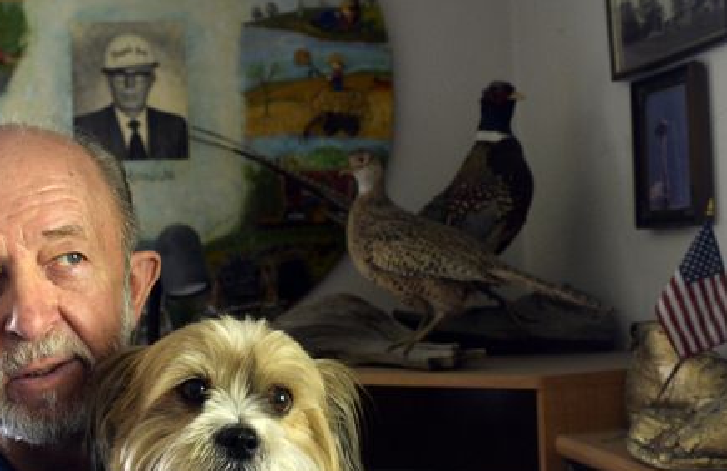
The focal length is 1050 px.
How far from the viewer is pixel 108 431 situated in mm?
1139

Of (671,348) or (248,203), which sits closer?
(671,348)

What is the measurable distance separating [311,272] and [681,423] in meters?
1.51

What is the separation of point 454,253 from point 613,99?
595mm

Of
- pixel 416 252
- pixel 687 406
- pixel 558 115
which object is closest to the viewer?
pixel 687 406

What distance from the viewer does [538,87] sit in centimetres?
290

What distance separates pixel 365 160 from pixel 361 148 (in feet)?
2.25

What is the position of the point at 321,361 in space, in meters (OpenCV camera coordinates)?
(-0.05, 0.15, 1.24)

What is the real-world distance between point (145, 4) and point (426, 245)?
1232 mm

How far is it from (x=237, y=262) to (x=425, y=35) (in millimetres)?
849

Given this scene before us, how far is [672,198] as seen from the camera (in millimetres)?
2140

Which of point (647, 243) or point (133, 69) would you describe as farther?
point (133, 69)

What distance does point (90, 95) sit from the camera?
2856 millimetres

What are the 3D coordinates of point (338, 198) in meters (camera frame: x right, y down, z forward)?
(-0.06, -0.09, 2.69)

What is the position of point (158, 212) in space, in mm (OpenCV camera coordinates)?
(-562, -64, 2874)

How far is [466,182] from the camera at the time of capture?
2.43 metres

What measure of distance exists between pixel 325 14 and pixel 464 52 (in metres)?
0.42

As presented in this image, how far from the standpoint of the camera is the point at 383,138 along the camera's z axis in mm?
2980

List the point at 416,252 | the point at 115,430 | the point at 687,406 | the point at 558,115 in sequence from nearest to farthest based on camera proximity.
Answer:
the point at 115,430, the point at 687,406, the point at 416,252, the point at 558,115

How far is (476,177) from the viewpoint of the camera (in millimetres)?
2424

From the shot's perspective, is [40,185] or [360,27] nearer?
[40,185]

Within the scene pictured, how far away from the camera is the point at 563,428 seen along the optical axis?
76.1 inches

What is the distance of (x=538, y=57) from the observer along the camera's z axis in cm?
290
